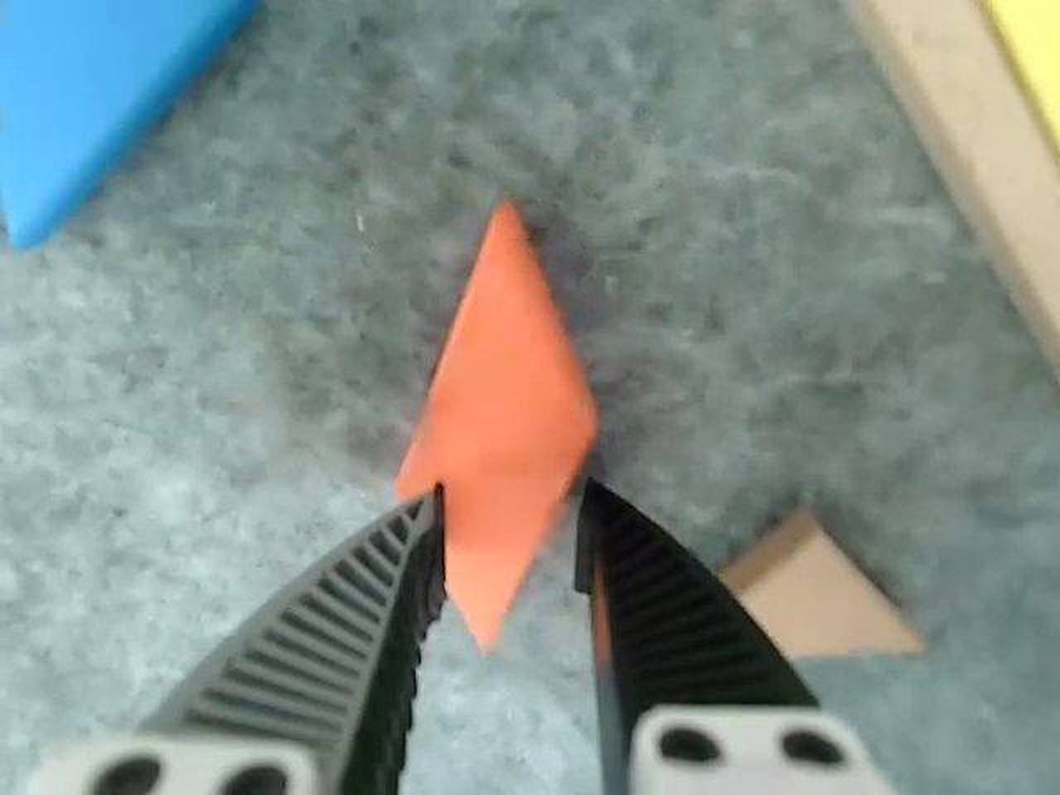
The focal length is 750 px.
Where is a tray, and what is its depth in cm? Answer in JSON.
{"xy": [961, 149], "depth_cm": 9.2}
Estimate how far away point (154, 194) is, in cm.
10.3
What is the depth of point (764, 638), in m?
0.087
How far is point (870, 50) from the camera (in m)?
0.096
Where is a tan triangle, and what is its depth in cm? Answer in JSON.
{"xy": [820, 598], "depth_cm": 12.2}
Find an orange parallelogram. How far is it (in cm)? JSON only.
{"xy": [499, 416], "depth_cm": 10.6}
